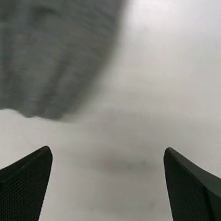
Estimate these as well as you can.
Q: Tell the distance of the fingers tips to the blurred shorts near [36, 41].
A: My estimate: 13.4cm.
